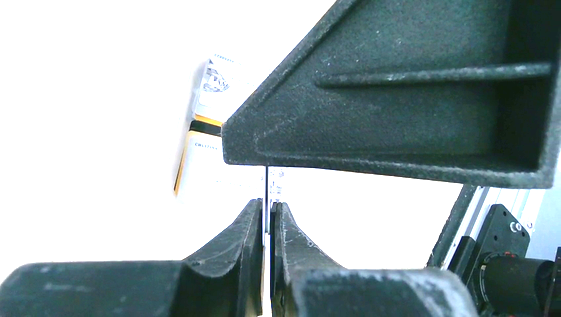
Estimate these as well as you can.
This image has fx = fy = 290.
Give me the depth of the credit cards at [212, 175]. Its depth is about 9.1 inches.
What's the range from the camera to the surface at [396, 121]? Close to 2.9 inches.
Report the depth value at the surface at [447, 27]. Somewhere near 2.6 inches.
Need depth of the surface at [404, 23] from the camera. Roughly 2.7 inches.
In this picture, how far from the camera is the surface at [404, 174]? 2.7 inches, roughly.
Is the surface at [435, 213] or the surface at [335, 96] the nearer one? The surface at [335, 96] is the nearer one.
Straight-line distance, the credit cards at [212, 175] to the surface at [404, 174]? That's roughly 7.4 inches.
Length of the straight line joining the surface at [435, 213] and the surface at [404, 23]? approx 12.8 inches
